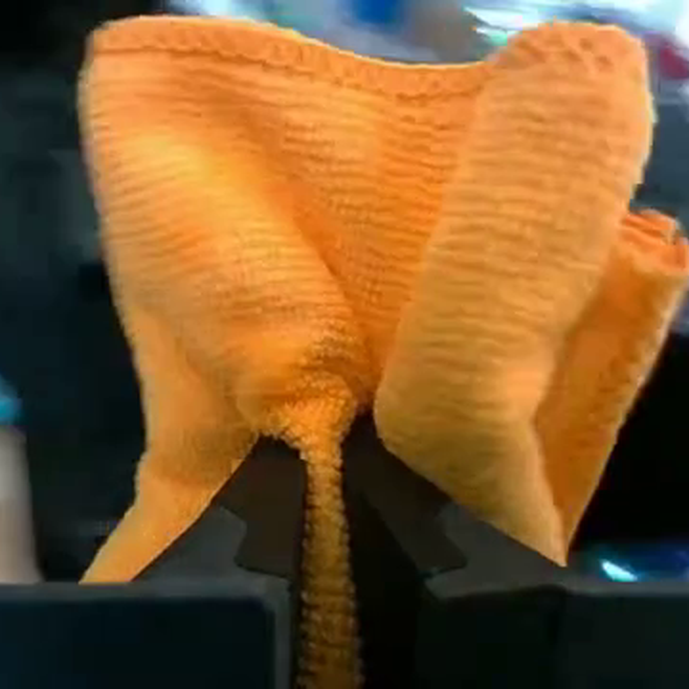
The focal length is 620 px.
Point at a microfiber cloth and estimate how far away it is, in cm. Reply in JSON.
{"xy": [383, 255], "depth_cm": 9.3}
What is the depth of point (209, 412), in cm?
9.5
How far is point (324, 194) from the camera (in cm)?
9.4
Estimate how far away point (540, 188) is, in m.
0.078
